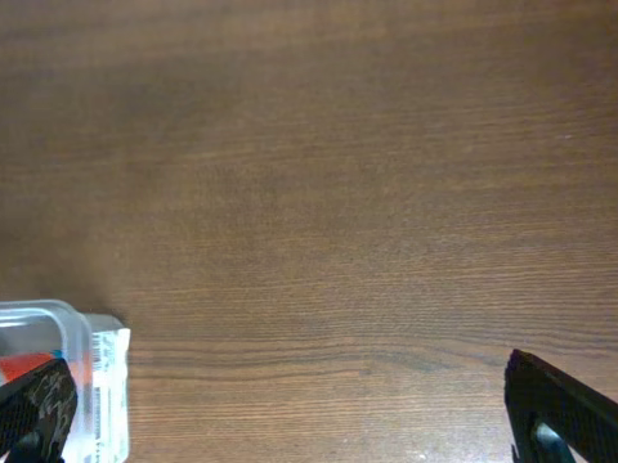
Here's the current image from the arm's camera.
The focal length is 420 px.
(1) camera to the spot at pixel (559, 135) distance pls
(A) 67.8 cm (B) 35.5 cm
Solution: (B)
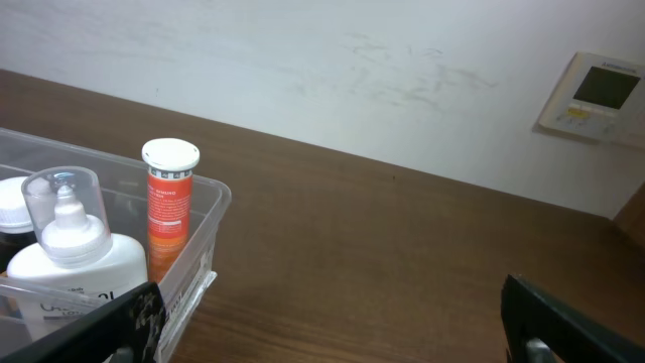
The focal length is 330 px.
(2) camera to the spot at pixel (109, 113) distance pls
(A) 37.1 cm (B) 124.6 cm (C) 55.6 cm (D) 83.2 cm
Solution: (C)
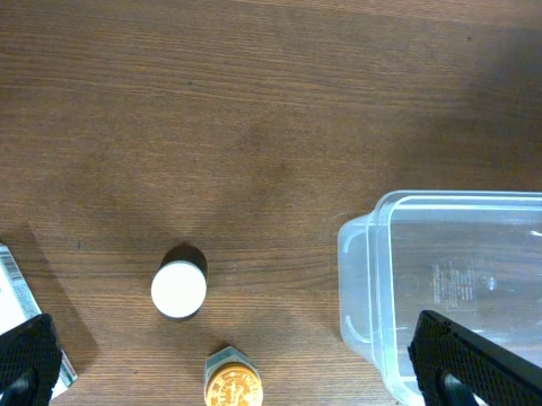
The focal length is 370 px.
(3) camera to the spot at pixel (178, 37) distance pls
(A) 116.6 cm (B) 215.9 cm (C) 63.0 cm (D) 34.0 cm
Solution: (D)
